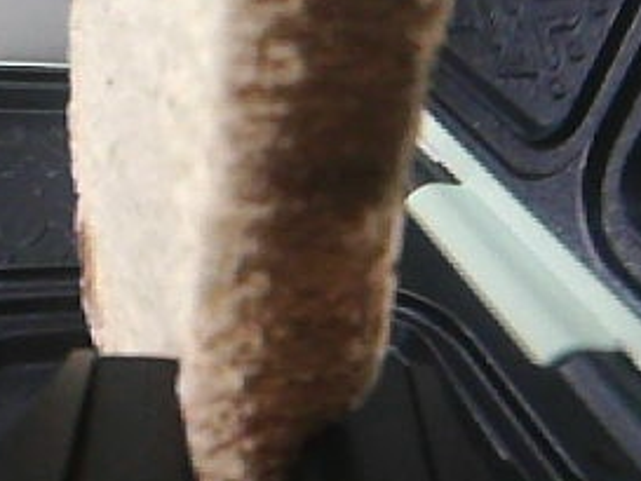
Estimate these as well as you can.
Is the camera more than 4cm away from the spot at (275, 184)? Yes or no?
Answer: yes
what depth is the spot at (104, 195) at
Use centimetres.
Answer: approx. 16.6cm
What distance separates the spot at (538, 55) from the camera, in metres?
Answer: approx. 0.329m
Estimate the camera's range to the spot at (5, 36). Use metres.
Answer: approx. 1.237m
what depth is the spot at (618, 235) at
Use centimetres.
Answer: approx. 29.1cm
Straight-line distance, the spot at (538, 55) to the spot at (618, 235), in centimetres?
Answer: approx. 6.5cm
